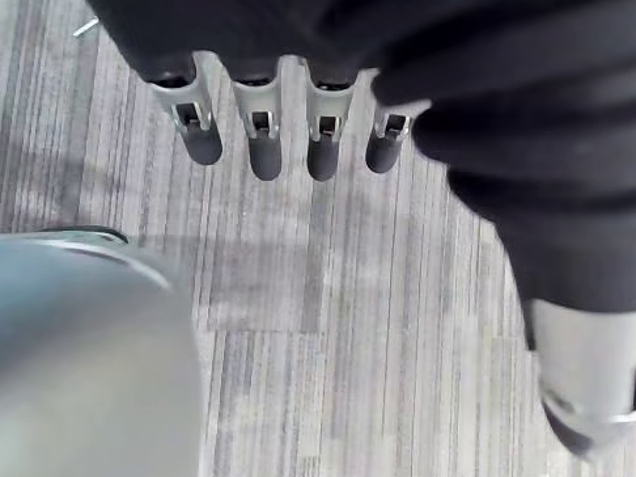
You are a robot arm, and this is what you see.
At what distance from the camera does the spot at pixel (607, 422) appear, in cm? Roughly is fine. Digits only.

8

What's the range from the camera to the spot at pixel (360, 416), in cm? Roughly is fine. Digits only.

65

Distance from camera to the spot at pixel (531, 275): does it exceed 20 cm?

no

what depth is the spot at pixel (127, 53) at
(in cm) Roughly is fine. Digits only.

9

Depth-wise, the spot at pixel (127, 60) or the spot at pixel (552, 460): which comes first?

spot at pixel (127, 60)

Looking at this photo, what's the depth of the spot at pixel (247, 34), in cm? Roughly is fine. Digits only.

8

Compute the norm of the vector from the spot at pixel (247, 34) to the spot at pixel (127, 53). (in cm) Roughly is fine. Digits only.

3

Tell me how far it is between the spot at pixel (127, 60) and the spot at pixel (360, 416). (in cm) Roughly is fine. Digits only.

65

